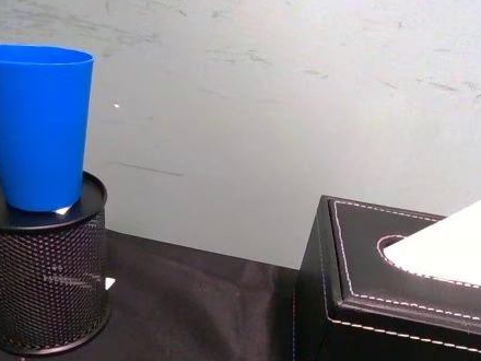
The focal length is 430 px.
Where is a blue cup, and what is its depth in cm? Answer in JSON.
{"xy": [33, 88], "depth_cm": 20.2}
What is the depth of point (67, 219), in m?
0.24
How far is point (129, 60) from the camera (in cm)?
59.3
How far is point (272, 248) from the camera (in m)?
0.69
